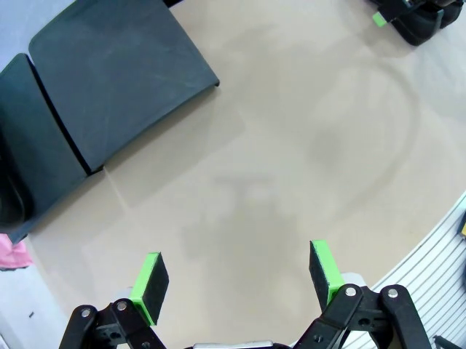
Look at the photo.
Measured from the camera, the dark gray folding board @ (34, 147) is 31.6 centimetres away.
